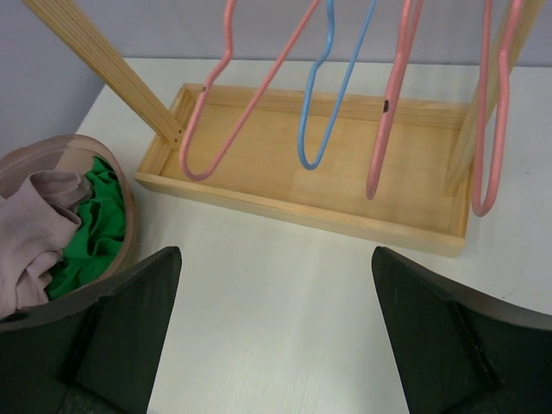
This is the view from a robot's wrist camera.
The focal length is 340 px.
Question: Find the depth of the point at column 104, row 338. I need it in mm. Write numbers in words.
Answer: Eighty-six millimetres.

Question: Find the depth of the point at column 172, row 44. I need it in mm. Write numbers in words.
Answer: Eight hundred two millimetres.

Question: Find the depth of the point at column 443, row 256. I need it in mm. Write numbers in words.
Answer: Four hundred eighty-seven millimetres.

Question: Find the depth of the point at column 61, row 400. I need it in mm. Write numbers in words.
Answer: Seventy millimetres.

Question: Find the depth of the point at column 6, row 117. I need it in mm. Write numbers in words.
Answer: Seven hundred seventeen millimetres.

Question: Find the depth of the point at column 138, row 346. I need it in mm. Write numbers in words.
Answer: One hundred five millimetres.

